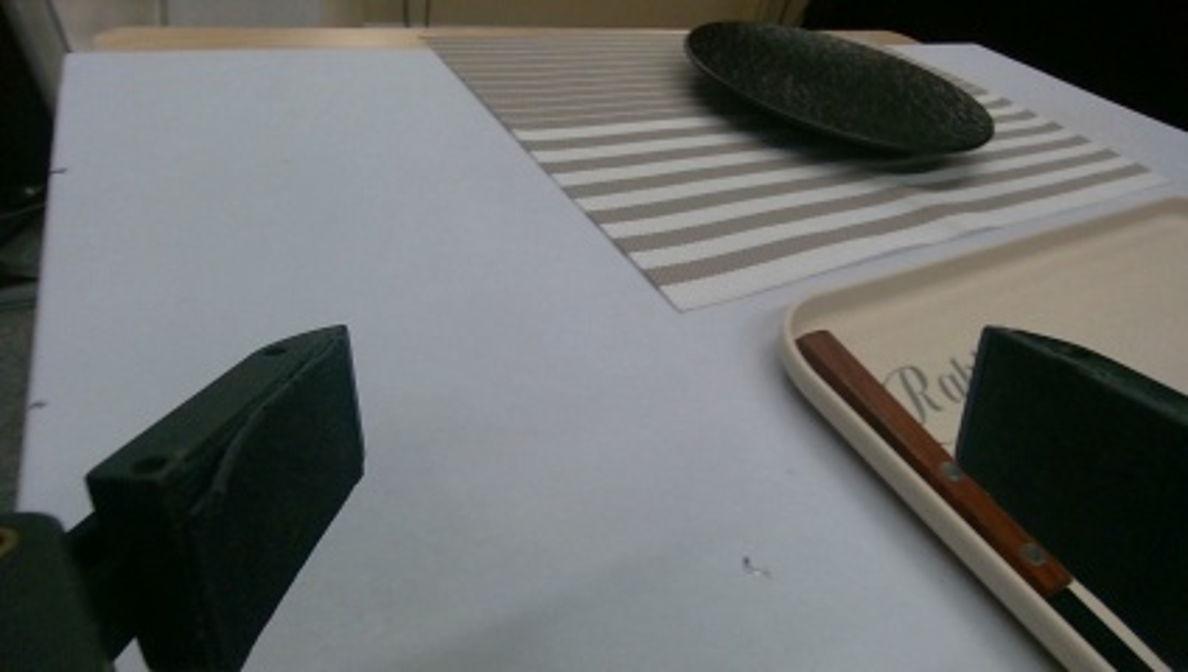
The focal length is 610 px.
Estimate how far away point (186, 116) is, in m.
0.278
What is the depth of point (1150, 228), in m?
0.358
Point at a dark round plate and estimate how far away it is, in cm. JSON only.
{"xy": [839, 88], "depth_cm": 44.0}
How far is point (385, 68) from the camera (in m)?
0.352
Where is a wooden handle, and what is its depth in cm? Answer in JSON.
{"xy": [830, 359], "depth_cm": 20.2}
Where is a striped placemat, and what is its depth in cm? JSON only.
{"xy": [741, 203], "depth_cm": 30.2}
